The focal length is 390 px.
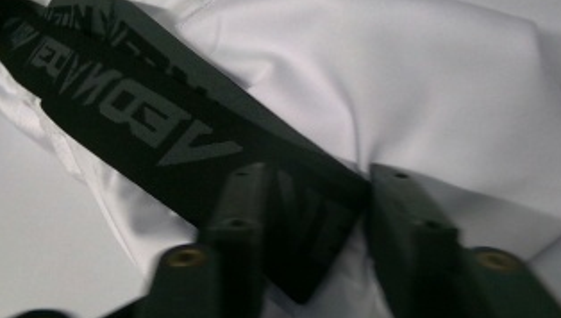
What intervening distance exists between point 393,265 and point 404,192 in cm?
1.7

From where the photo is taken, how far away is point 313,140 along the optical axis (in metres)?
0.129

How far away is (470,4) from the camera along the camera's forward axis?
0.388ft

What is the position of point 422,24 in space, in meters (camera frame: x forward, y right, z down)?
(0.112, 0.041, -0.039)

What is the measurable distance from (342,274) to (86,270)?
0.435ft

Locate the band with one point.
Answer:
[159,113]

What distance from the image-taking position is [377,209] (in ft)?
0.299

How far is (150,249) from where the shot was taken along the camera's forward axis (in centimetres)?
15.6

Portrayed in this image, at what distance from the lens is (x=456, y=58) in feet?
0.332

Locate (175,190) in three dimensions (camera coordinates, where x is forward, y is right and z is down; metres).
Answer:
(0.150, -0.040, 0.012)

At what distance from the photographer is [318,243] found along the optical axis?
0.106 m

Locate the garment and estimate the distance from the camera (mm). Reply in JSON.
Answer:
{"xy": [436, 86], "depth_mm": 95}

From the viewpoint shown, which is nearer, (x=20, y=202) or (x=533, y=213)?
(x=533, y=213)

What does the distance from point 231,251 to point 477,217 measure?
5.3 centimetres

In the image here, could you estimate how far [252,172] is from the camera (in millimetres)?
110

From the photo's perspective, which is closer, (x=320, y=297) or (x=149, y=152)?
(x=320, y=297)

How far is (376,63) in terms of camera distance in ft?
0.356

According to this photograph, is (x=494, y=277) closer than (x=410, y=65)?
Yes

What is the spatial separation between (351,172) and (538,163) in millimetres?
47
